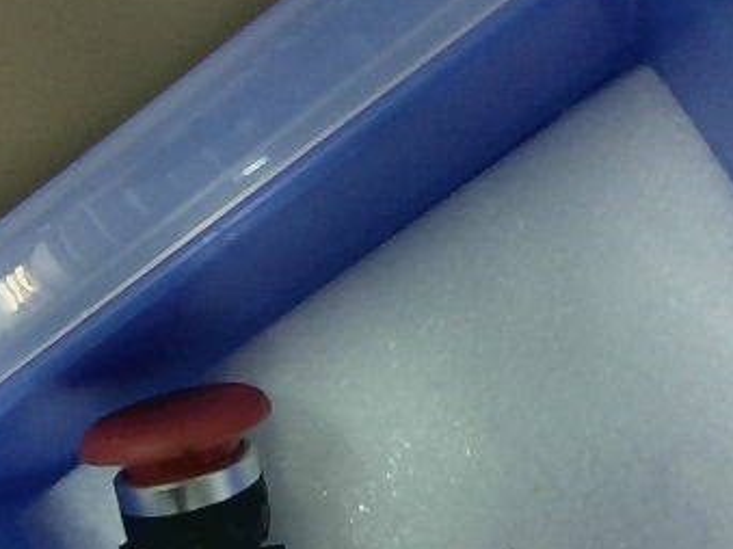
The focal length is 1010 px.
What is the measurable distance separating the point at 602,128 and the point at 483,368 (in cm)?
5.5

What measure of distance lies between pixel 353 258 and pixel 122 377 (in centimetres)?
5.3

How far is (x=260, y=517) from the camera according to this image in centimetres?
19.2

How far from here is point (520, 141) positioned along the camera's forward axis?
21.0 centimetres

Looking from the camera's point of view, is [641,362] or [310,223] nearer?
[310,223]

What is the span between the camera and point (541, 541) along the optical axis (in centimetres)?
21.7

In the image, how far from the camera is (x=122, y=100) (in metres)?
0.242

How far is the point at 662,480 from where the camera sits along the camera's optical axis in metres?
0.213

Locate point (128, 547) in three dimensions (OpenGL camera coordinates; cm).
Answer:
(-4.4, -5.1, -18.6)

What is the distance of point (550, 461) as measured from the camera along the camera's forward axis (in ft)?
0.706

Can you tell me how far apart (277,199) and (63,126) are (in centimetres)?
9.5

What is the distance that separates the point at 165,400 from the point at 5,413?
0.029 m

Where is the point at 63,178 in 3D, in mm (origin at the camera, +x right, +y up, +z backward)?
(-58, 18, -192)

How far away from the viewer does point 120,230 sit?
180mm

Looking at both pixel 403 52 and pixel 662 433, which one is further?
pixel 662 433

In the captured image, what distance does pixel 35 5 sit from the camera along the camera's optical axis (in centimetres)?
23.9

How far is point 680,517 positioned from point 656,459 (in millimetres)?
14

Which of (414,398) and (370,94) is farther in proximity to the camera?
(414,398)

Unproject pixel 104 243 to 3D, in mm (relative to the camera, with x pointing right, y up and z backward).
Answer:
(-47, 6, -180)

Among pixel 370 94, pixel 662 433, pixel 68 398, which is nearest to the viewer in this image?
pixel 370 94

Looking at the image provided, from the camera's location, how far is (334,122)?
17.0cm

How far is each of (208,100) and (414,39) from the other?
0.040 m

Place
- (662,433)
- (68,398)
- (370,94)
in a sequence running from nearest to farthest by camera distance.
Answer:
(370,94) < (68,398) < (662,433)
